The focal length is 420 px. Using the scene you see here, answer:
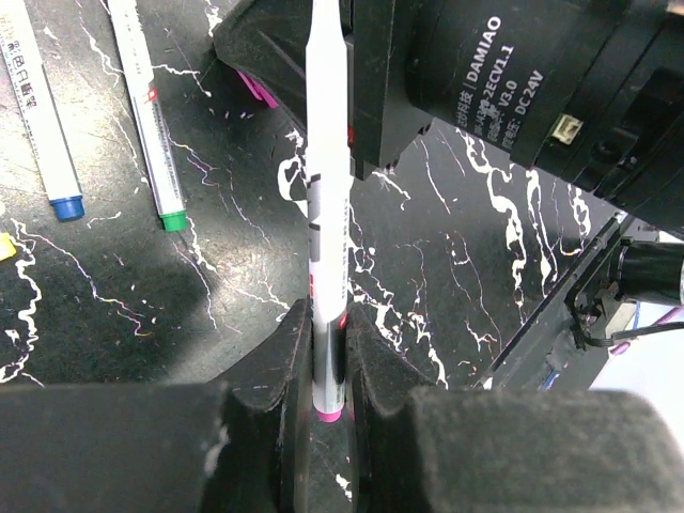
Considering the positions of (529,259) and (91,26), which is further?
(529,259)

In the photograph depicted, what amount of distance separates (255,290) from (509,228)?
8.38 inches

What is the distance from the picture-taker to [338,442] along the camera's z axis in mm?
243

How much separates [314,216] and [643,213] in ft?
0.250

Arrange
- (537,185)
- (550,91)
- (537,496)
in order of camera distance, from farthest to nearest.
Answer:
(537,185)
(550,91)
(537,496)

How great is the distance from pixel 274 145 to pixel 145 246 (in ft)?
0.249

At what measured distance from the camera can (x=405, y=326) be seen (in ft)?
0.874

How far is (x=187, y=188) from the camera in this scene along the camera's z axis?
0.596ft

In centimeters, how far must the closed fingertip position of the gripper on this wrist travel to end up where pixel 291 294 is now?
7.0

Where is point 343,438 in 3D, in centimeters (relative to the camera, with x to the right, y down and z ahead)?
(0.5, 10.5, 24.6)

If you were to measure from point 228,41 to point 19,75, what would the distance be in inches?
2.89

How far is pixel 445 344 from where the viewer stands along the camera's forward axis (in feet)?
0.952

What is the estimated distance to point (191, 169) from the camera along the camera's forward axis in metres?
0.182

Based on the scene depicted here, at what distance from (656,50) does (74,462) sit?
0.346 feet

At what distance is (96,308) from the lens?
165 millimetres

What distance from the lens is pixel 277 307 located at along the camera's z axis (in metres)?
0.212

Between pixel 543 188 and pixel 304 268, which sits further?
pixel 543 188

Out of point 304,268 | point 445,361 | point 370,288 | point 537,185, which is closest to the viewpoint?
point 304,268

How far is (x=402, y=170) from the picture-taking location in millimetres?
253

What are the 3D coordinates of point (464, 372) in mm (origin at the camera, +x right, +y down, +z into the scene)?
(95, 83, 305)

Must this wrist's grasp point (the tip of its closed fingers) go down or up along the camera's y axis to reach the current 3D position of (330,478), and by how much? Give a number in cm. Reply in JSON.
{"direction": "down", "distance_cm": 10.8}

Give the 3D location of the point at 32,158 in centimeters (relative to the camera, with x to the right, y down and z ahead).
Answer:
(-10.9, -3.6, 14.9)

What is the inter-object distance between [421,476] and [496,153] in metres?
0.308

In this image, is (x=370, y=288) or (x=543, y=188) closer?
(x=370, y=288)

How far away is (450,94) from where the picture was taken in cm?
10.2

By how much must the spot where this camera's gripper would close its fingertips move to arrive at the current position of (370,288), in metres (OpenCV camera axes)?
(0.023, -0.002, 0.097)

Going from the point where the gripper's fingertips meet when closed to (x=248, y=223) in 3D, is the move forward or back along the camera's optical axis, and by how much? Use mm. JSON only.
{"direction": "forward", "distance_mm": 50}
